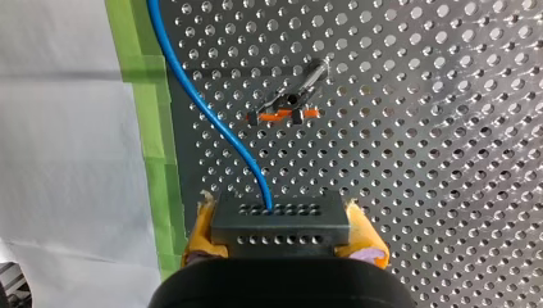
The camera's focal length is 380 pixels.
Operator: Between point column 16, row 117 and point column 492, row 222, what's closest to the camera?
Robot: point column 492, row 222
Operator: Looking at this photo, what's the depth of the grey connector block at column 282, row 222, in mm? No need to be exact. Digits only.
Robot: 121
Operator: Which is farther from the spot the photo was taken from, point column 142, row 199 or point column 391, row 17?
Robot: point column 142, row 199
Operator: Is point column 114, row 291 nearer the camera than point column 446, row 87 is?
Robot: no
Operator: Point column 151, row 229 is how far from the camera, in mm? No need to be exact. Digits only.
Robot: 468
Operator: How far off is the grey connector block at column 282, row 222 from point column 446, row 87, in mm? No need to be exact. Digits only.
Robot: 264
